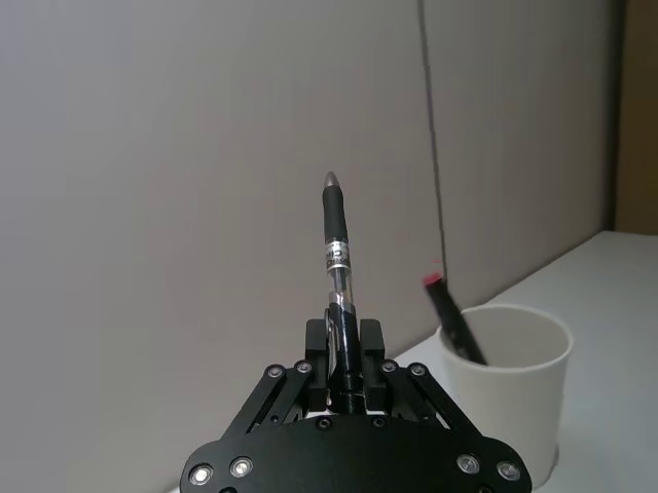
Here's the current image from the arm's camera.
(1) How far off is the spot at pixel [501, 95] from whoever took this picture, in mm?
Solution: 523
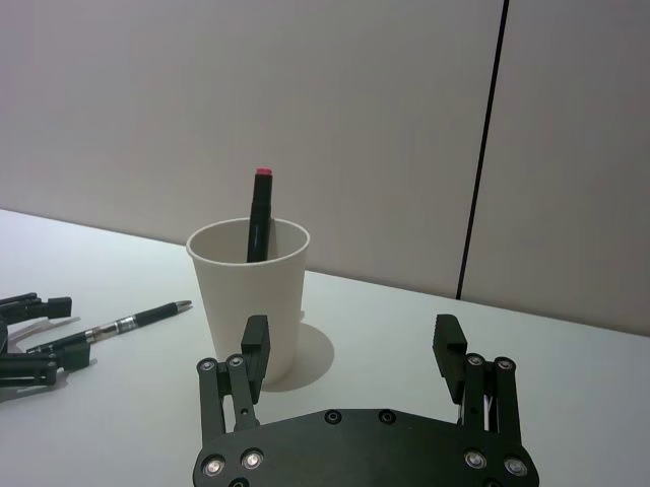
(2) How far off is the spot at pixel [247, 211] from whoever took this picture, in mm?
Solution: 497
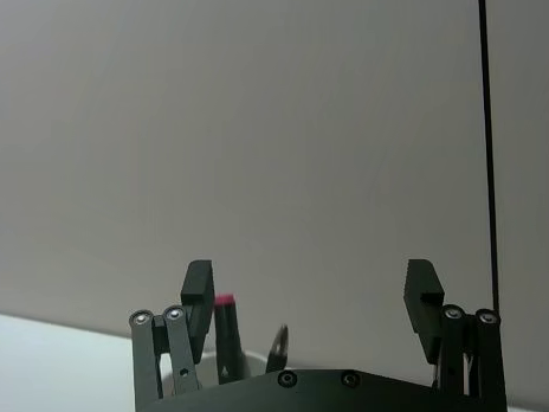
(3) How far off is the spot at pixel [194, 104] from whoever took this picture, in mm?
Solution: 425
